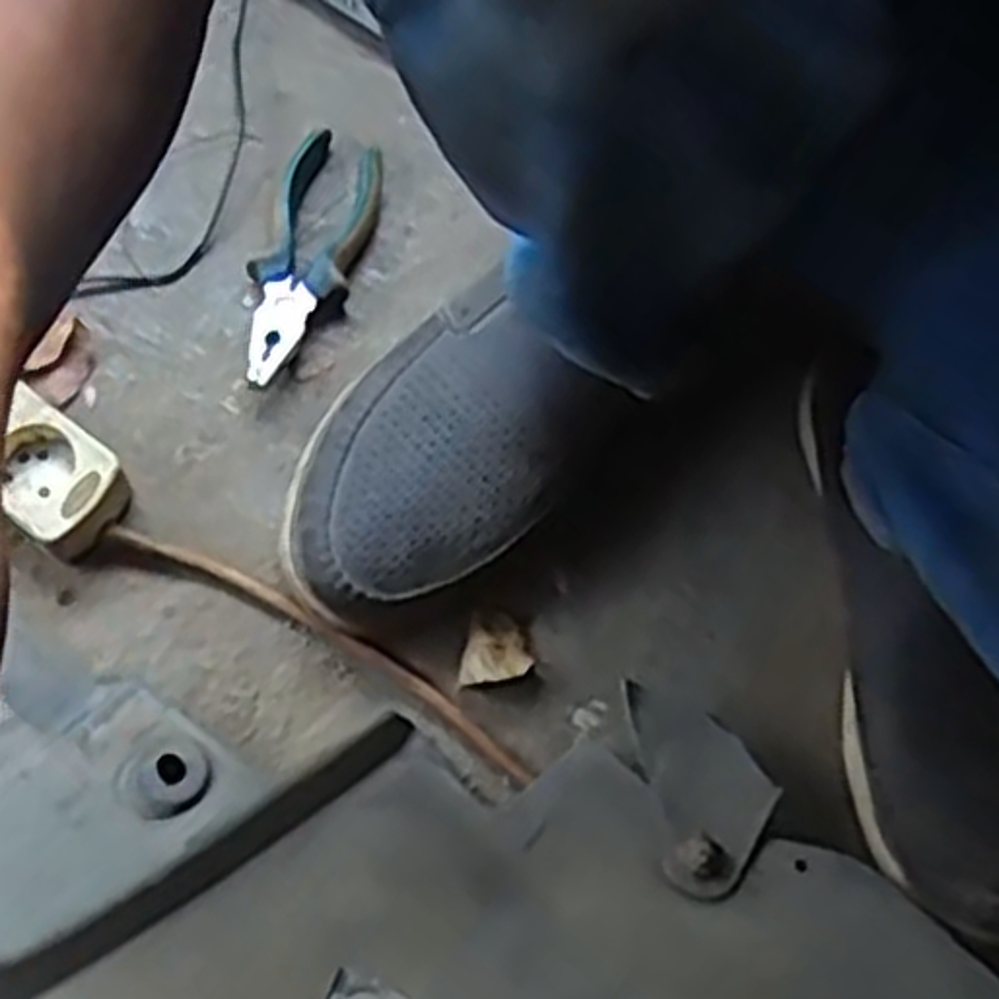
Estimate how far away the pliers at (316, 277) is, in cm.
69.4
